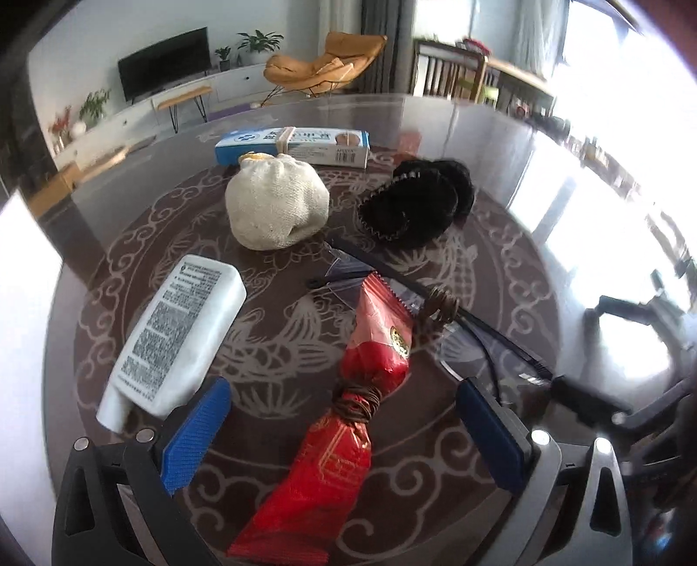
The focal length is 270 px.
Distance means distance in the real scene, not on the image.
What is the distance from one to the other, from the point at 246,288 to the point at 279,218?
0.04 m

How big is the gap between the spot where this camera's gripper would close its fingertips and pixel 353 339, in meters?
0.04

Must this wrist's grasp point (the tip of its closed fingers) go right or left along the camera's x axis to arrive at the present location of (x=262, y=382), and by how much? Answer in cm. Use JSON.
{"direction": "left", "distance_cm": 3.7}

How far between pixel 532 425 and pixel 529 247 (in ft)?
0.47

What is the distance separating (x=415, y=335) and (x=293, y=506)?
0.10m

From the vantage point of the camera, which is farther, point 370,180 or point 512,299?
point 370,180

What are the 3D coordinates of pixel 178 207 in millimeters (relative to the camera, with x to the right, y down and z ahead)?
(-141, -82, 189)

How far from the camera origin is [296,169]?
144mm

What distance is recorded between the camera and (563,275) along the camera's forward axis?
0.535 ft

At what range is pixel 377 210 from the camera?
15.5cm

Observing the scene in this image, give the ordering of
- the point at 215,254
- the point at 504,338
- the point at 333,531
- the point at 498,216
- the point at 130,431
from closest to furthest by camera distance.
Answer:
the point at 333,531 < the point at 130,431 < the point at 504,338 < the point at 215,254 < the point at 498,216

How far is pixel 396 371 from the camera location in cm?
9.6

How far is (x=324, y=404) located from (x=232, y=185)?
0.13 m

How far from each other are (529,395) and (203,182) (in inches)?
11.83

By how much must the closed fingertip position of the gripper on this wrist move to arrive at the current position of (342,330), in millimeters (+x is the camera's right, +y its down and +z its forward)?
(0, -21, 2)

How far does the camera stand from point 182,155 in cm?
25.2

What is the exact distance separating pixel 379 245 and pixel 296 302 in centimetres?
6.4

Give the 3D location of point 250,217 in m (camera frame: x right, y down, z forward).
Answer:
(-0.051, -0.047, 0.137)

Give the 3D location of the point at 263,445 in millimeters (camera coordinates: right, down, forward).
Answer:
(-34, 62, 100)

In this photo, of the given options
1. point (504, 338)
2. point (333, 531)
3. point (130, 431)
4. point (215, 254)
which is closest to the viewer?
point (333, 531)

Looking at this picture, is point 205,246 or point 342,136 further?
point 342,136

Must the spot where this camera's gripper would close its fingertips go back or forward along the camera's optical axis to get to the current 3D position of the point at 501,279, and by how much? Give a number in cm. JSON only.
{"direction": "forward", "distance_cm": 2.5}

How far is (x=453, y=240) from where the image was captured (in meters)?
0.17

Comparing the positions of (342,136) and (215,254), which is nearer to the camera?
(215,254)

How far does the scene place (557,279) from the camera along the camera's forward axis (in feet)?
0.53

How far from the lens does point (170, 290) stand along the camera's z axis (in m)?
0.12

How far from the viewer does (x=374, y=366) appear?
0.09 metres
